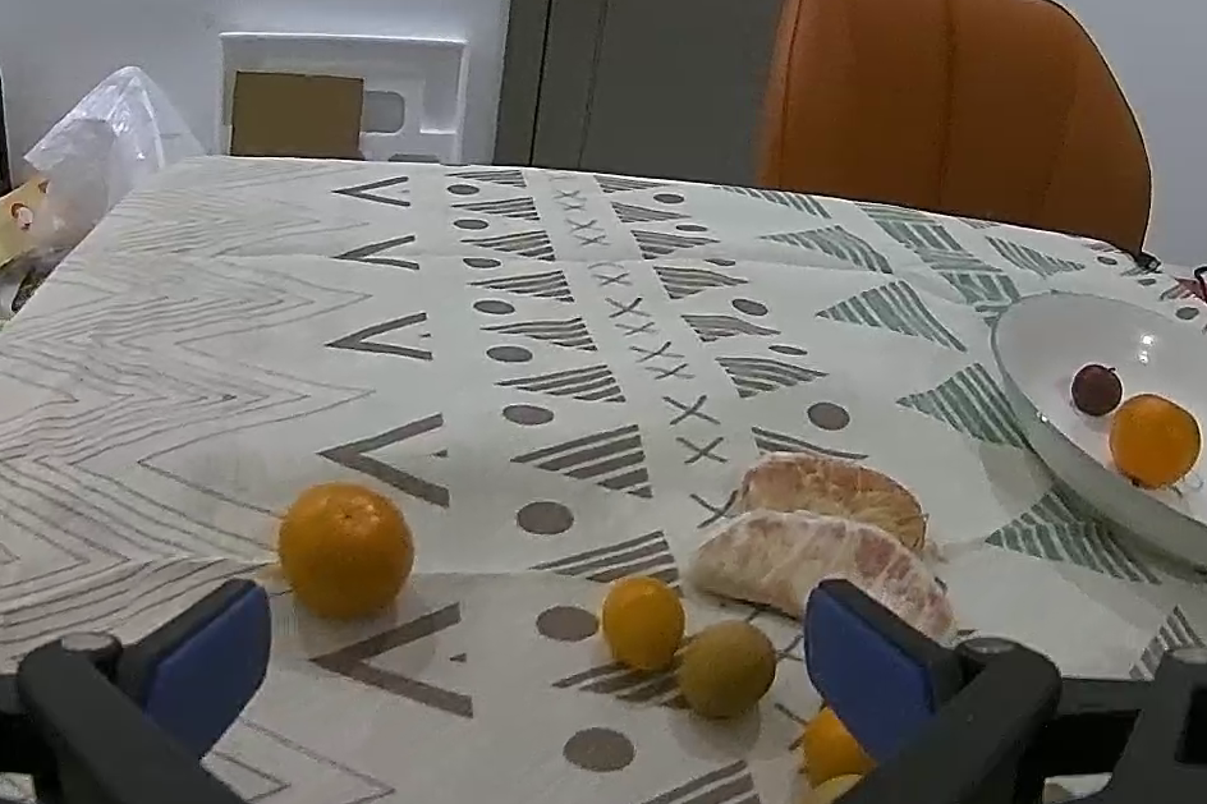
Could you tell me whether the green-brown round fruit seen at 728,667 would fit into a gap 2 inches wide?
yes
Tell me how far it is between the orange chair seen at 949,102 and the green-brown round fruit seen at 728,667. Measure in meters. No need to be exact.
about 0.81 meters
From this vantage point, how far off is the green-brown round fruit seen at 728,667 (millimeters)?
about 247 millimeters
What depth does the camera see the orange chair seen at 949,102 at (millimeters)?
about 881 millimeters
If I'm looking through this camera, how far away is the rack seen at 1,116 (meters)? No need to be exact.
about 1.64 meters
